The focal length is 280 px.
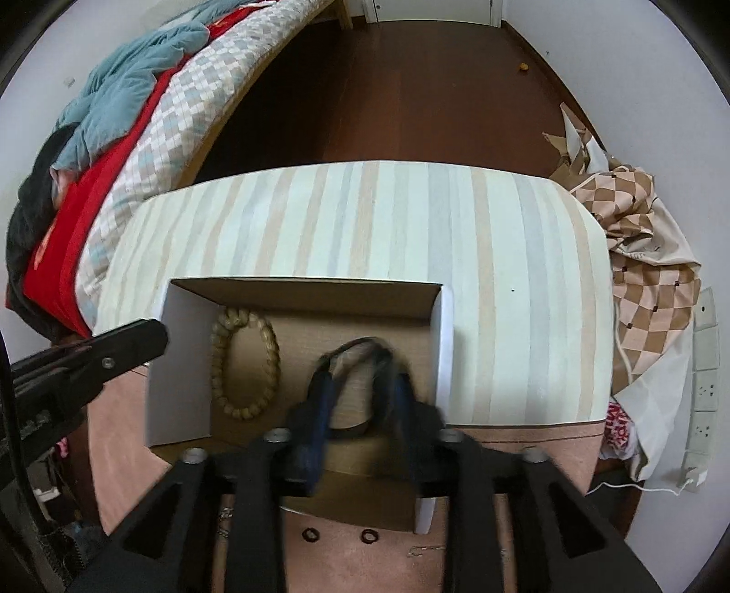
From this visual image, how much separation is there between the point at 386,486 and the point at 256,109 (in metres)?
1.45

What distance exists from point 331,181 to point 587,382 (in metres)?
0.28

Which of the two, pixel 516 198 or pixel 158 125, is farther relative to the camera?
pixel 158 125

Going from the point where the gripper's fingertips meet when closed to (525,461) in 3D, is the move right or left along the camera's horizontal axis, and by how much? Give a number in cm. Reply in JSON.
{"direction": "right", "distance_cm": 4.5}

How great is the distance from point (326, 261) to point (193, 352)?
0.13 meters

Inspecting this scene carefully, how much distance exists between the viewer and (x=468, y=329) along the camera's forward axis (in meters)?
0.19

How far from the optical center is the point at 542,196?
0.19 meters

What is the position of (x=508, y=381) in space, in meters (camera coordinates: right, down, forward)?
(0.100, 0.049, 0.172)

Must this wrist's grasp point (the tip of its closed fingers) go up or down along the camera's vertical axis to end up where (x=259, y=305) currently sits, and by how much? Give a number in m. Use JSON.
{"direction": "up", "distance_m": 0.040}

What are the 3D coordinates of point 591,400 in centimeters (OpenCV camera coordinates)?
(17.2, 6.8, 15.2)

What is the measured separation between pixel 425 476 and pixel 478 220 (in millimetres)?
195

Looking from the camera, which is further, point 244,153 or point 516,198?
point 244,153

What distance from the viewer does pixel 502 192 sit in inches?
8.04

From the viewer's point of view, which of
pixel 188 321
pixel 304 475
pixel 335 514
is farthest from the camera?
pixel 188 321

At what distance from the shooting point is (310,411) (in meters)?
0.10

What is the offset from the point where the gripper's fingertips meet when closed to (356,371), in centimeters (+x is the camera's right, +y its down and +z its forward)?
(-0.6, 0.6, 6.2)

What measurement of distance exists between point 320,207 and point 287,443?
0.667 ft

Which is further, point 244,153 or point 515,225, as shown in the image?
point 244,153

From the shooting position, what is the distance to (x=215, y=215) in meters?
0.26

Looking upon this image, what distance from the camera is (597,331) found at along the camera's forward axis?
0.16 m

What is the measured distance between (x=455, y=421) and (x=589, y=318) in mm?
132

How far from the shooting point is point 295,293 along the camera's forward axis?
165 mm

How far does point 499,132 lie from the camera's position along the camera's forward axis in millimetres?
754

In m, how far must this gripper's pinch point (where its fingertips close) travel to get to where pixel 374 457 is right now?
0.08

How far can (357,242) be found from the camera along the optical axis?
8.58 inches

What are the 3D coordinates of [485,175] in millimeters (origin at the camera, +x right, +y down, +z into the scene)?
(108, -119, 212)

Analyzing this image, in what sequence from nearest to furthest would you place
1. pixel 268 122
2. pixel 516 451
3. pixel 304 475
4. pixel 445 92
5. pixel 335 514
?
pixel 304 475 < pixel 335 514 < pixel 516 451 < pixel 445 92 < pixel 268 122
